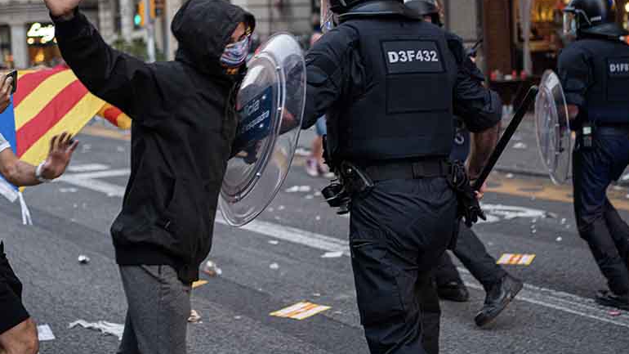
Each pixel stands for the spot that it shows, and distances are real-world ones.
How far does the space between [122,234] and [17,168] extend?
833 mm

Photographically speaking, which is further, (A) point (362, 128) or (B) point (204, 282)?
(B) point (204, 282)

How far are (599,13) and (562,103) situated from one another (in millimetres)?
692

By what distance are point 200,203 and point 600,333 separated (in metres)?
3.18

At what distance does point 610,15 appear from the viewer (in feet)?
21.0

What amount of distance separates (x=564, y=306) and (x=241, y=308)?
214cm

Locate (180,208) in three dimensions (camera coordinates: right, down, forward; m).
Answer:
(-0.47, 0.11, 3.40)

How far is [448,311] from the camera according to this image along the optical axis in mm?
6370

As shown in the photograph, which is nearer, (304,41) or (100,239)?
(100,239)

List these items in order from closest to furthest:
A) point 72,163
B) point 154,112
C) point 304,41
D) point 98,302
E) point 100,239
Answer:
point 154,112 → point 98,302 → point 100,239 → point 72,163 → point 304,41

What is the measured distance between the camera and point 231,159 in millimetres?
3888

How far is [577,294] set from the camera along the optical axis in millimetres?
6626

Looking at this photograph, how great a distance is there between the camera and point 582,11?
637 cm

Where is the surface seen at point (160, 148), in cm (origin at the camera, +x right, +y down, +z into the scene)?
(-54, -10, 340)

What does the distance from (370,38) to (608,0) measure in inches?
123

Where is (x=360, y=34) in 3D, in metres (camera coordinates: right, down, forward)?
(0.18, -0.57, 3.87)

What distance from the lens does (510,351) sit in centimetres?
549

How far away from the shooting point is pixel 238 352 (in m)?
5.63

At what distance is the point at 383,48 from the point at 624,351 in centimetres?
256

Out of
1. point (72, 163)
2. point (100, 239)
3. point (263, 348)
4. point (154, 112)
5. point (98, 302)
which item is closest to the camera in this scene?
point (154, 112)

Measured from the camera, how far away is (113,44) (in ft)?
111

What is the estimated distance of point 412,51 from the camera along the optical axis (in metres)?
3.90

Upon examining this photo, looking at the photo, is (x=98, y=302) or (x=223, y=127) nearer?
(x=223, y=127)
